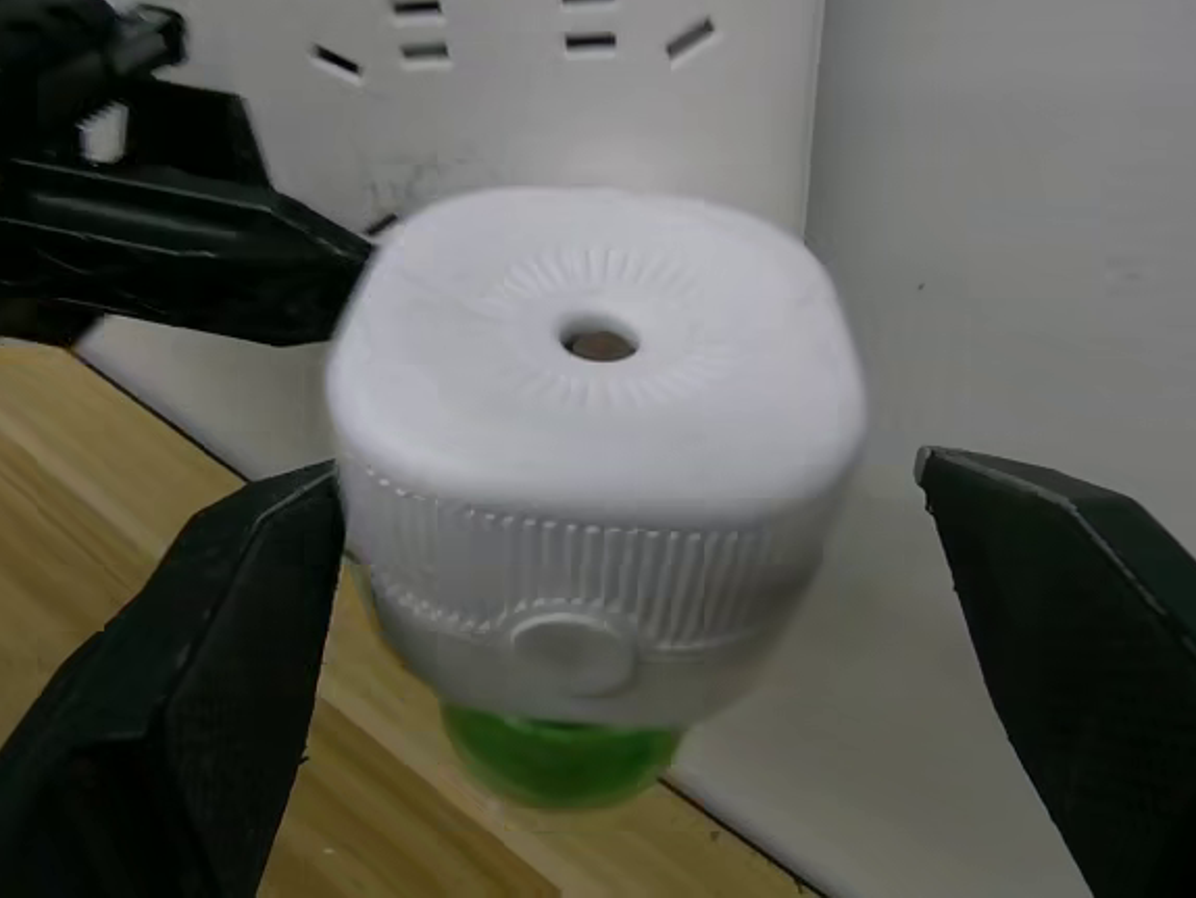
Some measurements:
The longest side of the mosquito repellent heater is approximately 3.1 in.
Measured across, the mosquito repellent heater comes to 2.0 in.
Between the green bottle and the mosquito repellent heater, the one lying at greater depth is the green bottle.
